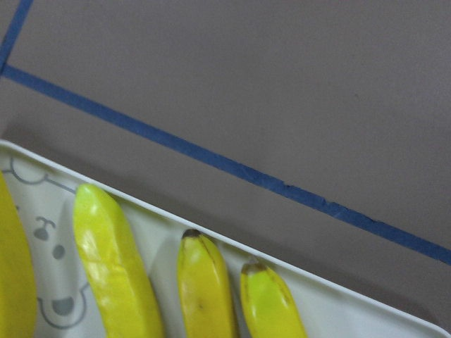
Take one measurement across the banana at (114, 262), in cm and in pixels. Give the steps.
Actual span ≈ 3.3 cm
Edge pixels: (87, 272), (139, 255)
Span in the image = √((139 − 87)² + (272 − 255)²) = 55 px
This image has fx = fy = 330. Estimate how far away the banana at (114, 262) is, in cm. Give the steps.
Depth = focal length × actual span ÷ span in the image = 330 × 3.3 ÷ 55 = 19.8 cm
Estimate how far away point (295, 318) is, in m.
0.20
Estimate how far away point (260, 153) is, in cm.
23.8
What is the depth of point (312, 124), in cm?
23.7
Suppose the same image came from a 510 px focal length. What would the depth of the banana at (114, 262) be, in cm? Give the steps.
Depth = focal length × actual span ÷ span in the image = 510 × 3.3 ÷ 55 = 30.6 cm
